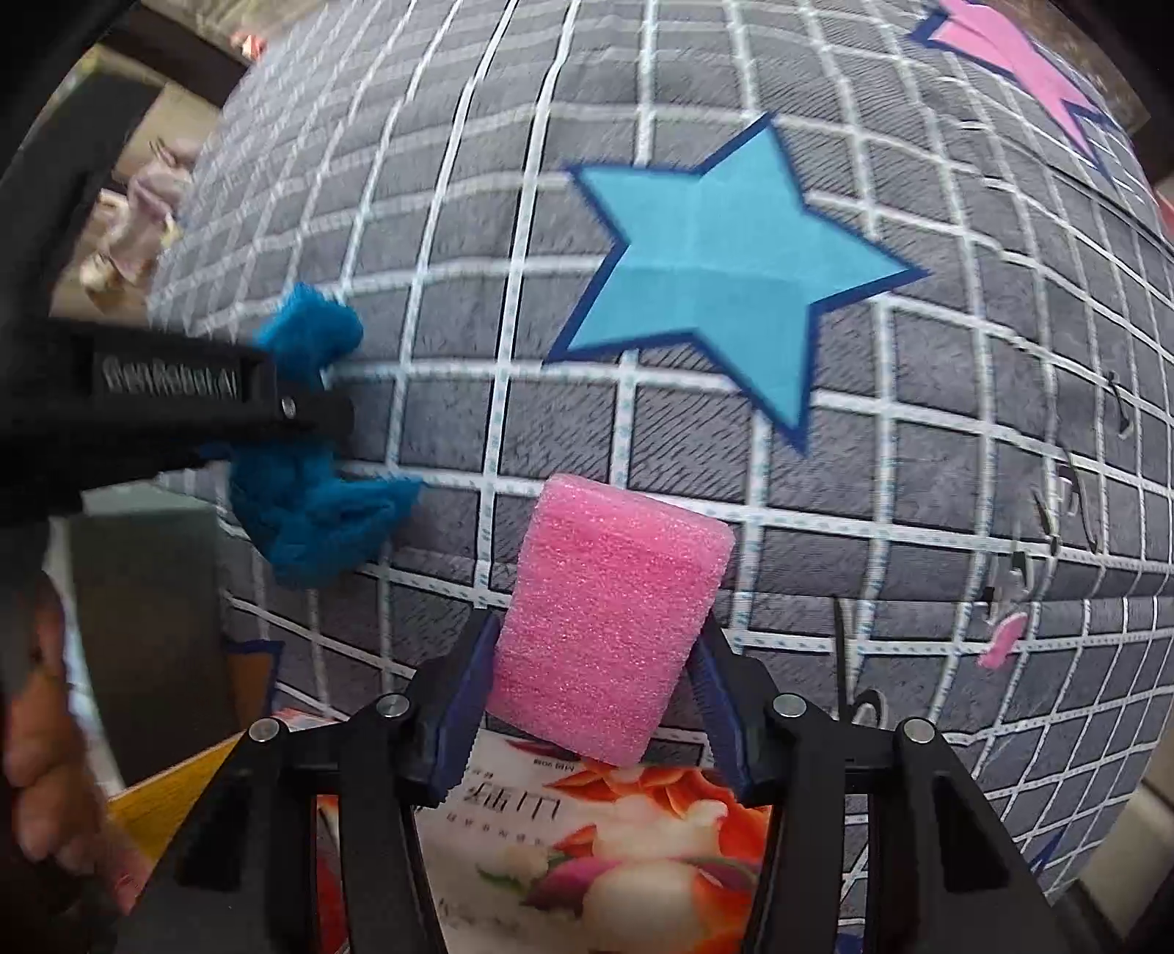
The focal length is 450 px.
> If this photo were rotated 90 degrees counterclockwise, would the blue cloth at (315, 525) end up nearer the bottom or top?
Bottom.
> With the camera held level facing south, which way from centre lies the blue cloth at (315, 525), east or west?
East.
